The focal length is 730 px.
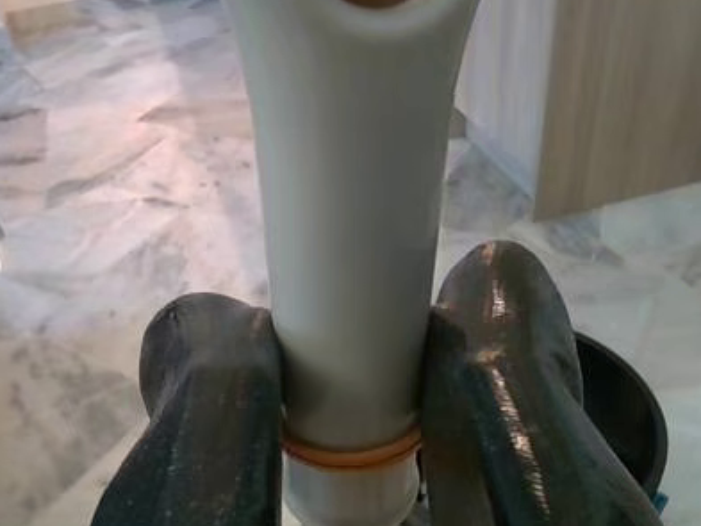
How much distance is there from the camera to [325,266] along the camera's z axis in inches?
3.18

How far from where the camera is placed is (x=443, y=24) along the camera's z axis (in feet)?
0.222

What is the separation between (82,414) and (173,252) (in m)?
0.431

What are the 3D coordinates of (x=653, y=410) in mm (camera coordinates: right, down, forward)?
(292, 143, 720)

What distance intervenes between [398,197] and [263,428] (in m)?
0.028

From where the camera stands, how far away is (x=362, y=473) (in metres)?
0.101

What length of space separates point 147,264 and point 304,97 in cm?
141.2

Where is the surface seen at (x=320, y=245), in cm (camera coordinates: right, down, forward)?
(-0.3, -0.2, 7.9)

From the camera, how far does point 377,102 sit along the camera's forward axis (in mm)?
69

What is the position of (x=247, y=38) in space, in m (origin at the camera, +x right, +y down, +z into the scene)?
(-0.010, -0.021, 0.068)

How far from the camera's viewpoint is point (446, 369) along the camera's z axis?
0.086 meters

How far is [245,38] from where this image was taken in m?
0.068

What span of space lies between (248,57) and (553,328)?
0.165 ft

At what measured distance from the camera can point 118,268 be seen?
142.0cm

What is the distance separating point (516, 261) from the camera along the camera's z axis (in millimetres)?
105

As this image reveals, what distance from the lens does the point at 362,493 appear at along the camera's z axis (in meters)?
0.104

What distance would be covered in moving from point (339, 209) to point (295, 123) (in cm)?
1.0

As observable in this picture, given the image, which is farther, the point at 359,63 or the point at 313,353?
the point at 313,353

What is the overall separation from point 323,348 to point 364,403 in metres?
0.010
